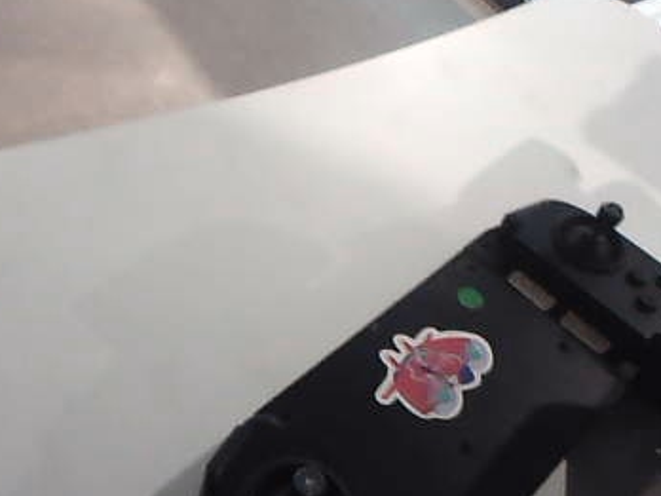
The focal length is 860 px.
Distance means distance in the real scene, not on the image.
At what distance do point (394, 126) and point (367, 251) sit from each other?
8.5 cm

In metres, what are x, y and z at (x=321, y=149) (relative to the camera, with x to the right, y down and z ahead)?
(-0.004, -0.046, 0.402)

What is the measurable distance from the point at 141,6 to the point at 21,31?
0.22 m

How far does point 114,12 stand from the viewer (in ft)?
5.03

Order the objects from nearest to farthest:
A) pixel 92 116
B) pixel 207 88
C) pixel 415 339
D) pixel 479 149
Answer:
pixel 415 339 → pixel 479 149 → pixel 92 116 → pixel 207 88

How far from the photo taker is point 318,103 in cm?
42.2

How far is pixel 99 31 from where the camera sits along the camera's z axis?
4.894ft

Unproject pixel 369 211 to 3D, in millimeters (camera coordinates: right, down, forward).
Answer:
(17, -16, 384)

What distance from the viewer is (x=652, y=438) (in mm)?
343

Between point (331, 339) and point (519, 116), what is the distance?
18.6 centimetres

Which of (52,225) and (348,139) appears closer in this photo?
(52,225)

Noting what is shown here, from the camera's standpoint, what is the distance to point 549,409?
0.30 meters

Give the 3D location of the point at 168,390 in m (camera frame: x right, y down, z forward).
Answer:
(-0.057, 0.050, 0.305)

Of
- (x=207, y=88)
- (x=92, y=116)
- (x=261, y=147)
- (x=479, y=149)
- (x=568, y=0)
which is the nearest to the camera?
(x=261, y=147)

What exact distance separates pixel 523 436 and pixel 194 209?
0.525ft

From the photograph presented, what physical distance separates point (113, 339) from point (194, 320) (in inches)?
1.23

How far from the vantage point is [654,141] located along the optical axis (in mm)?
467

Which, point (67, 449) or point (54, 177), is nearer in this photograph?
point (67, 449)

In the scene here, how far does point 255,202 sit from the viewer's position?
371 mm

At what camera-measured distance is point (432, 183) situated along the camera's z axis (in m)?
0.41

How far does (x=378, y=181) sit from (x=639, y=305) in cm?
12.7

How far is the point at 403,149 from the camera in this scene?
41.6 cm

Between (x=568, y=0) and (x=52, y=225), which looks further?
(x=568, y=0)
